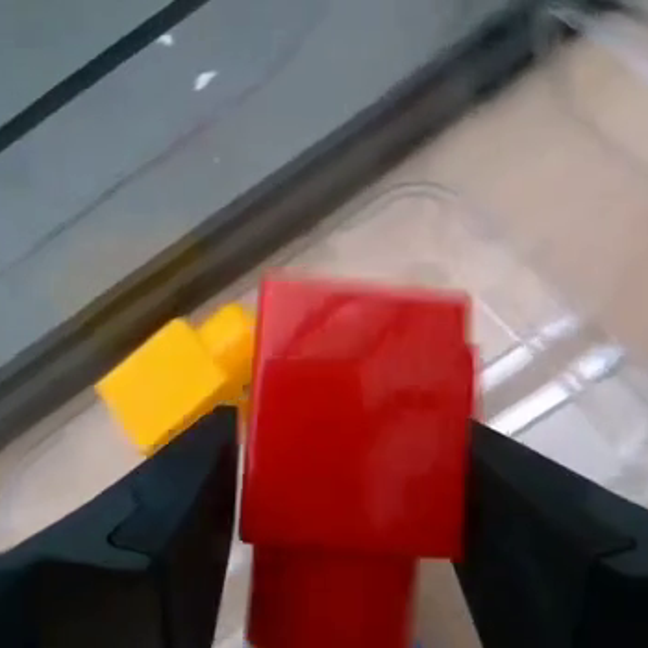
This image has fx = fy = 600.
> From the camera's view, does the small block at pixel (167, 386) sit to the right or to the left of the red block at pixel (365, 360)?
Left
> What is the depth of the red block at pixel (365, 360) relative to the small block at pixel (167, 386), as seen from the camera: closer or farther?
Closer
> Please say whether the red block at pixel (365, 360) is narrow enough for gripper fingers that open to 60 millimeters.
Yes
